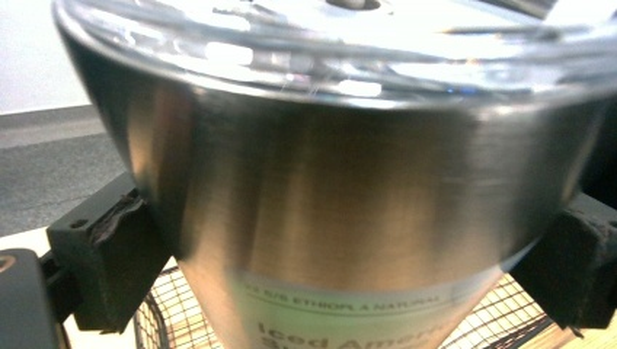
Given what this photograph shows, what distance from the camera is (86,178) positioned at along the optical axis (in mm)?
1213

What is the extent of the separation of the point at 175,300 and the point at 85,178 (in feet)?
3.914

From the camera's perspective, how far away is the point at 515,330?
293 mm

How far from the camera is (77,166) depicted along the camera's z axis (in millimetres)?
1256

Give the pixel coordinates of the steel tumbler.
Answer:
(328, 211)

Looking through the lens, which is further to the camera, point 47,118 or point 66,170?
point 47,118

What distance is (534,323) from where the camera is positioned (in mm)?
301

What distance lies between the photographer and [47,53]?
4.264ft

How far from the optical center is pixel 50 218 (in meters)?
1.061

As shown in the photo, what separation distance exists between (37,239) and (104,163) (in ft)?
3.696

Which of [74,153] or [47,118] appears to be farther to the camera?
[47,118]

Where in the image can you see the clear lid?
(342, 44)

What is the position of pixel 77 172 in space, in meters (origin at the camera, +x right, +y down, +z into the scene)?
(-0.909, -0.010, 1.234)

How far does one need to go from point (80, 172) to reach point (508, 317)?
1443mm

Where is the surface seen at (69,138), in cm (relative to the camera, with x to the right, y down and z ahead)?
(-104.9, -15.8, 137.2)

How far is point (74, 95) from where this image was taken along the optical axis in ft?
4.730

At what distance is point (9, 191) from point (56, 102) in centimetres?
49.0

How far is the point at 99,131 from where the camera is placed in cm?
143.1

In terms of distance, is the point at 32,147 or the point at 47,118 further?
the point at 47,118
